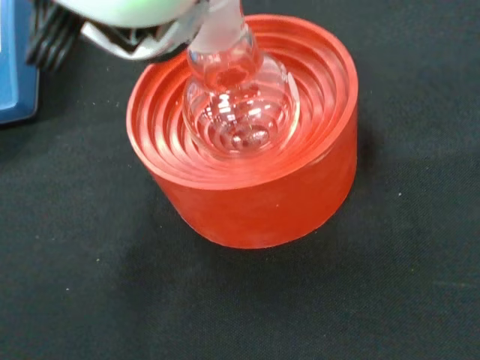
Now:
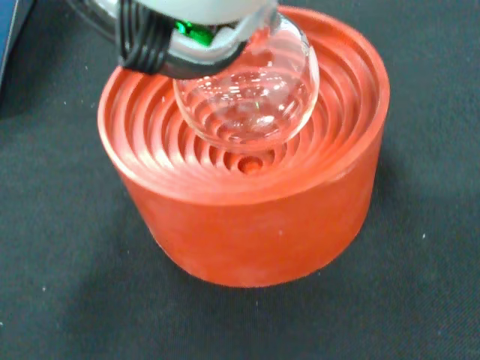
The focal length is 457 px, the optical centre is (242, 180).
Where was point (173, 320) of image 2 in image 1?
[202, 277]
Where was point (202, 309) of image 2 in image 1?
[224, 267]
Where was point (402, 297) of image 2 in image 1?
[381, 245]
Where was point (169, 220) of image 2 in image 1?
[191, 201]
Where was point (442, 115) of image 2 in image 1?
[416, 88]
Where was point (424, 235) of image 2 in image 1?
[399, 194]
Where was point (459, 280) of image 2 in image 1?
[427, 228]
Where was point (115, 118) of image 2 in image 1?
[140, 125]
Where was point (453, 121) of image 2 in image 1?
[426, 93]
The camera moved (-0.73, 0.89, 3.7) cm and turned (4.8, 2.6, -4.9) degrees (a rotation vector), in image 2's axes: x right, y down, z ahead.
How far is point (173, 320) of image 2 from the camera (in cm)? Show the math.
Match in image 1: (202, 277)
Lens distortion: small
Without the rotation = (202, 277) rotated by (-4.8, -2.6, 4.9) degrees = (170, 314)
Shift in y = 314 - 320 = -6 px, too small to triangulate
Depth by eye ≈ 15.6 cm
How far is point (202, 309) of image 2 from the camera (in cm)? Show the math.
Match in image 1: (224, 267)
Lens distortion: small
Without the rotation = (224, 267) rotated by (-4.8, -2.6, 4.9) degrees = (193, 305)
Shift in x = 193 - 202 = -9 px, too small to triangulate
Depth by eye ≈ 15.7 cm
